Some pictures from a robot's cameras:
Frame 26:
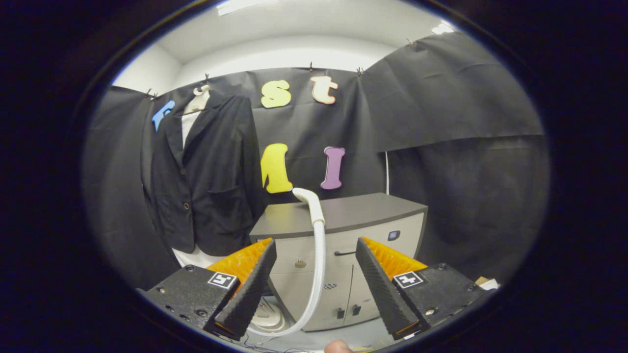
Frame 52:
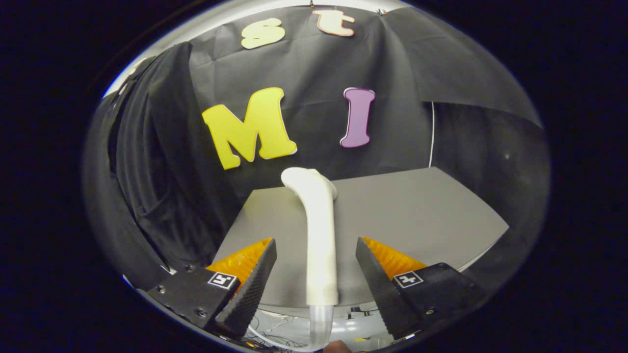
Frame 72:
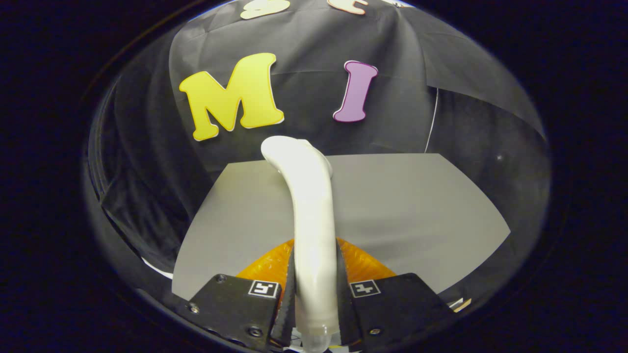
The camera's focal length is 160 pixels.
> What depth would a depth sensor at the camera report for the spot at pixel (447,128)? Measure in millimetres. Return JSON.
{"value_mm": 479}
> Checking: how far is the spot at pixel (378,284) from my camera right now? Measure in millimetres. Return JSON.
{"value_mm": 60}
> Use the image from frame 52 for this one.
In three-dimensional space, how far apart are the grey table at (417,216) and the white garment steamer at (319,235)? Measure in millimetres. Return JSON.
{"value_mm": 177}
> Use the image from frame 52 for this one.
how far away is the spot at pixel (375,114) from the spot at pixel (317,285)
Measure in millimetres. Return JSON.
{"value_mm": 733}
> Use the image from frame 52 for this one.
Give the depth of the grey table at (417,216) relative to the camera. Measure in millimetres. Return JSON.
{"value_mm": 225}
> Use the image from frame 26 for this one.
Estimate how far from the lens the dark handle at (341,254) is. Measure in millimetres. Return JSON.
{"value_mm": 386}
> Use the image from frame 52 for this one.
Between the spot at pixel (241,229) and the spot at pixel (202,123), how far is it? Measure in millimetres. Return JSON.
{"value_mm": 224}
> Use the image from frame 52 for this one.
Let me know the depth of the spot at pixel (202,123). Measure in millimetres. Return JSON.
{"value_mm": 198}
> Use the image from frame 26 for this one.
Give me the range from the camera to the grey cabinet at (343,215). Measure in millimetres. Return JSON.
{"value_mm": 471}
